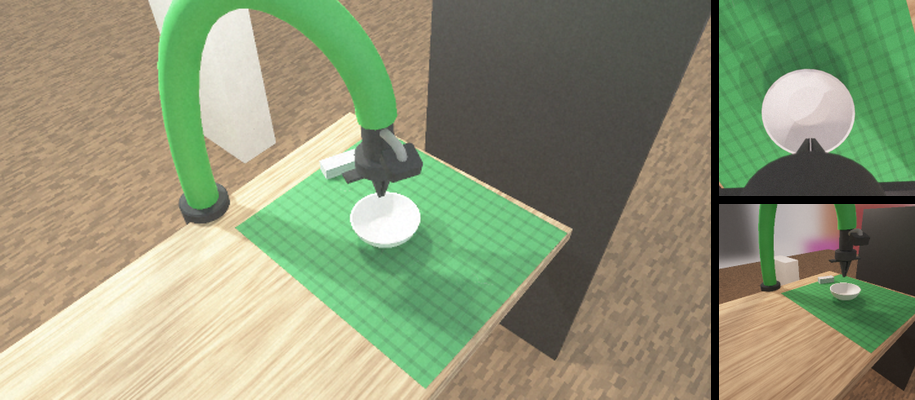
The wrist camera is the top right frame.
What's the camera depth reading for the point at [765, 54]? Around 20.0 centimeters.
Nearer to camera: the point at [788, 32], or the point at [870, 159]? The point at [788, 32].
Is the gap between the camera and the bowl at [808, 110] smaller than 50 centimeters? Yep.
What's the camera depth reading for the point at [762, 146]? Around 23.7 centimeters.
the depth at the point at [774, 36]? Around 19.4 centimeters.
